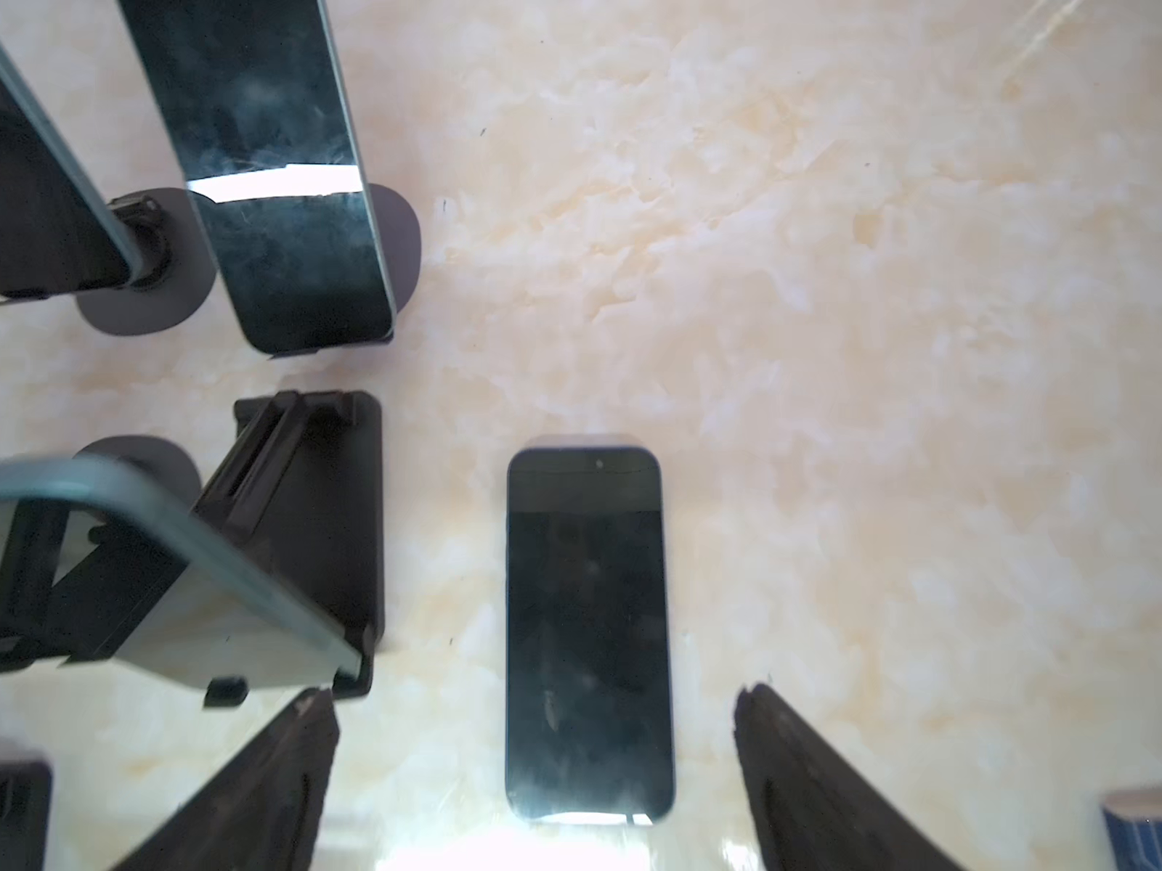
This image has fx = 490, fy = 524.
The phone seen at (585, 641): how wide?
70 millimeters wide.
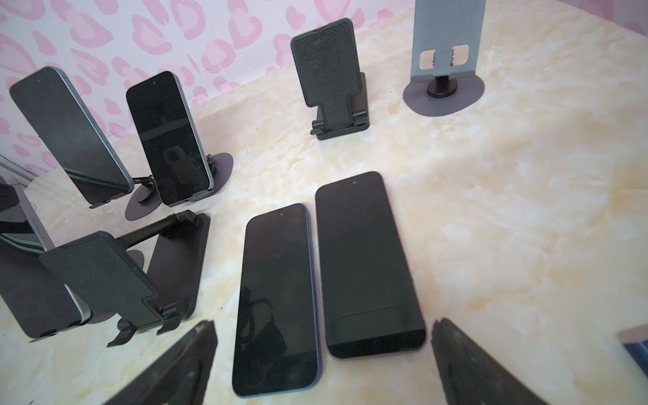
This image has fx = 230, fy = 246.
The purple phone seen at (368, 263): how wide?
70 millimeters wide.
